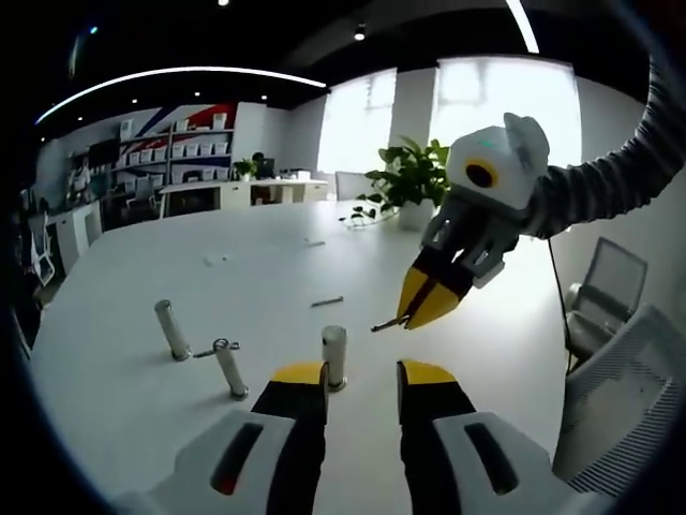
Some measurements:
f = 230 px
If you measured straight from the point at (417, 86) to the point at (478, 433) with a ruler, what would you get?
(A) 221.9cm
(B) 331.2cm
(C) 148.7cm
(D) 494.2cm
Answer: (B) 331.2cm
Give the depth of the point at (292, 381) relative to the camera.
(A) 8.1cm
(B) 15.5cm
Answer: (A) 8.1cm
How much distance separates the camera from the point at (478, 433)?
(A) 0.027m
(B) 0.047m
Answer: (B) 0.047m
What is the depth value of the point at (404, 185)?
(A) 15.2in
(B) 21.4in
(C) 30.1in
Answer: (C) 30.1in
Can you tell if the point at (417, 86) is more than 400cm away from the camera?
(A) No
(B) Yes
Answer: (A) No
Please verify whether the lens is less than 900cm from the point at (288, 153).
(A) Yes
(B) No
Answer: (A) Yes
